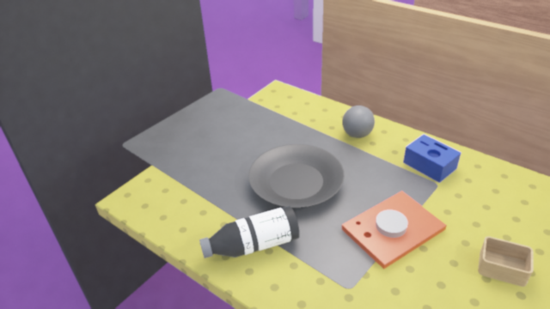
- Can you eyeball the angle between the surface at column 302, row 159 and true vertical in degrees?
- 65°
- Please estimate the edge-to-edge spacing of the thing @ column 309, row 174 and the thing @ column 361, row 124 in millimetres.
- 74 millimetres
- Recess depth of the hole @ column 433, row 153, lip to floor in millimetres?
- 10 millimetres
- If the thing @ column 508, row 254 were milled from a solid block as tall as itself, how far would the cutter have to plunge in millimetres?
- 29 millimetres
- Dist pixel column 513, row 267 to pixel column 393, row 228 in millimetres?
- 183 millimetres
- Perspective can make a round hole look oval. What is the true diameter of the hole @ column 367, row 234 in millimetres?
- 13 millimetres
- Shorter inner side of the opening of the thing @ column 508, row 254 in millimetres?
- 47 millimetres
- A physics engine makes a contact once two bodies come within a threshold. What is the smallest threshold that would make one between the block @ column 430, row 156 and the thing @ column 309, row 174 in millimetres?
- 125 millimetres
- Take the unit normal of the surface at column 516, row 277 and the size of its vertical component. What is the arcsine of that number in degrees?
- 0°
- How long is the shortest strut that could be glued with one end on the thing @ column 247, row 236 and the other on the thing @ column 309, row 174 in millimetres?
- 15 millimetres
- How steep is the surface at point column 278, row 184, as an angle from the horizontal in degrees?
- 0°
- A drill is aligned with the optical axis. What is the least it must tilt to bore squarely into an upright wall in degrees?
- 39°
